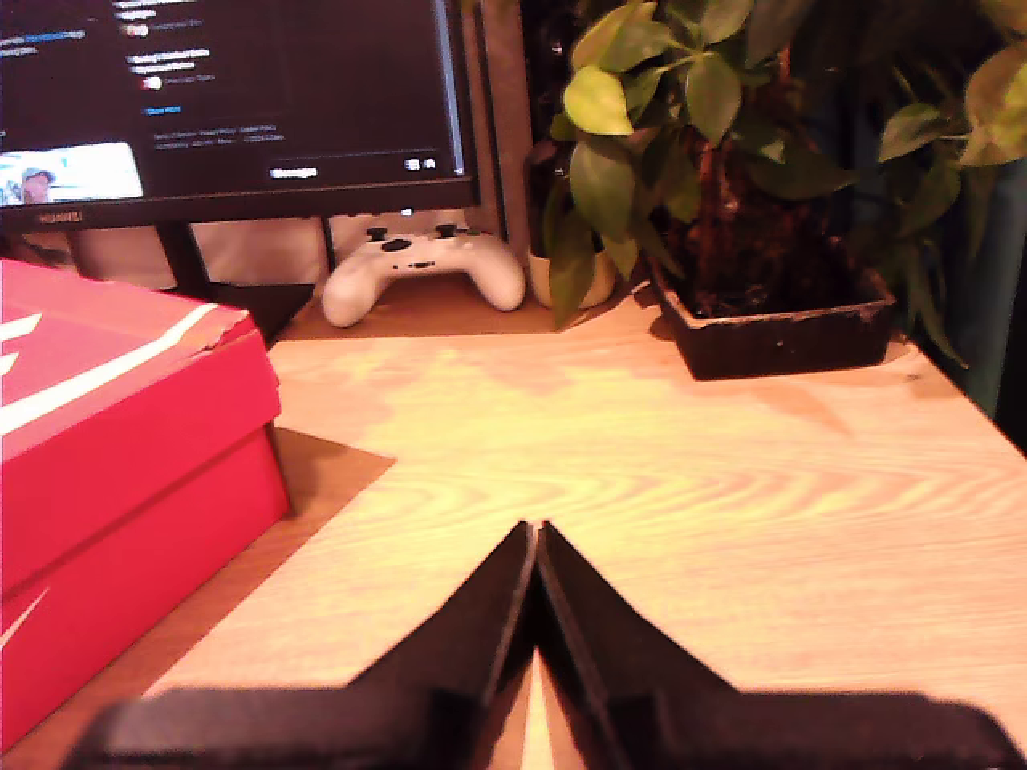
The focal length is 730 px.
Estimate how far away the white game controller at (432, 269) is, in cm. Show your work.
True size: about 14.7 cm
Endpoints: (327, 280), (516, 262)
Size in pixels = sqrt((516 - 327)^2 + (280 - 262)^2) = 190 px
Distance from the camera = focal length * true size / size in pixels = 730 * 14.7 / 190 = 56.5 cm
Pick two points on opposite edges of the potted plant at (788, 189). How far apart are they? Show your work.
True size: about 25.0 cm
Endpoints: (551, 189), (987, 189)
Size in pixels = 987 - 551 = 436 px
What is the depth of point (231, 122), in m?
0.436
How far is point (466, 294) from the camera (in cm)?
60.7
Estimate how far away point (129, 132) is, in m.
0.447
